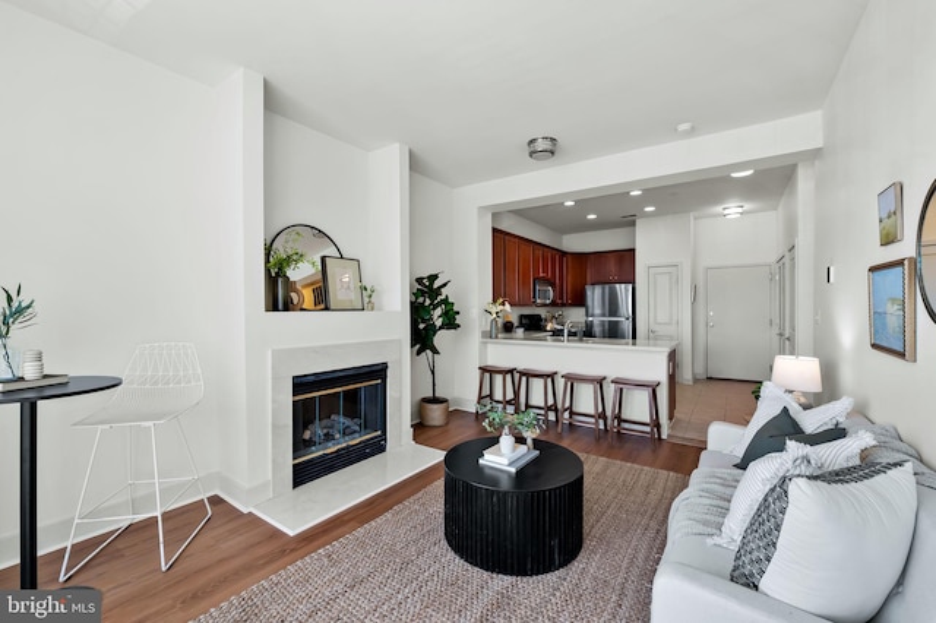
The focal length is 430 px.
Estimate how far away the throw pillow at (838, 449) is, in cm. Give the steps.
Opposite edges: (811, 463), (876, 441)
Actual size ≈ 23.9 cm
Size in pixels = √((876 - 811)² + (463 - 441)²) = 69 px
Depth = focal length · actual size / size in pixels = 430 · 23.9 / 69 = 148.9 cm
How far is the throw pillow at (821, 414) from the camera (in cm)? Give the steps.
Opposite edges: (797, 420), (854, 403)
Actual size ≈ 28.0 cm
Size in pixels = √((854 - 797)² + (420 - 403)²) = 59 px
Depth = focal length · actual size / size in pixels = 430 · 28.0 / 59 = 204.1 cm
